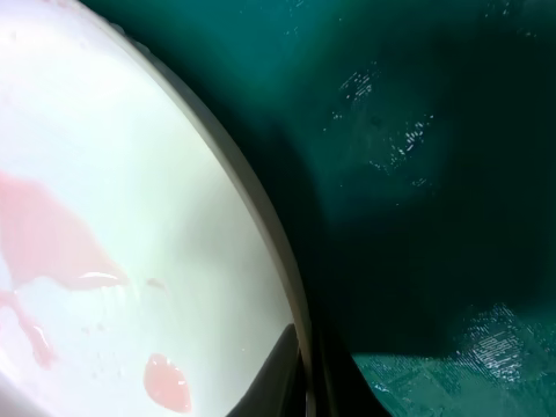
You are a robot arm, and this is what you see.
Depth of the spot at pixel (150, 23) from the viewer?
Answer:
8.9 cm.
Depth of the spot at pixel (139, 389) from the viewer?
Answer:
12.9 cm.
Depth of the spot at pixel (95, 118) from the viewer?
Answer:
10.2 cm.
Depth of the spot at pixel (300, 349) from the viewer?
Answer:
8.0 cm.
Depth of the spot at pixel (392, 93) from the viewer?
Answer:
7.3 cm.
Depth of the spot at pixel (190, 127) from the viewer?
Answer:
9.1 cm.
